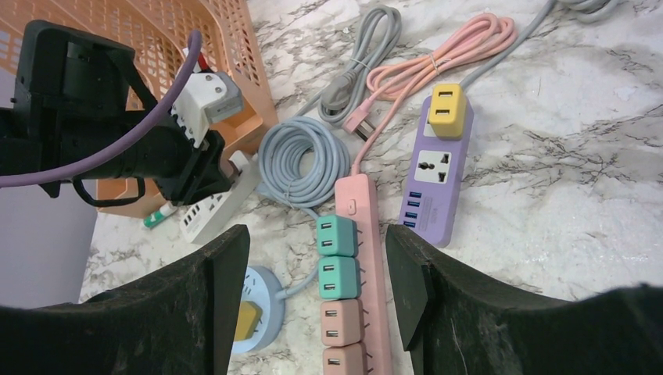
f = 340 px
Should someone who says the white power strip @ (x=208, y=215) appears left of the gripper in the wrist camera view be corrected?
no
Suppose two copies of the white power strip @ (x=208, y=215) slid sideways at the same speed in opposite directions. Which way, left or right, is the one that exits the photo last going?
right
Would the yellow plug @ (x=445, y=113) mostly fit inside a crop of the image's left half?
no
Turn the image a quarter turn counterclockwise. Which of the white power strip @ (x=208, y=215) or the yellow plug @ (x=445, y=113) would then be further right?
the white power strip
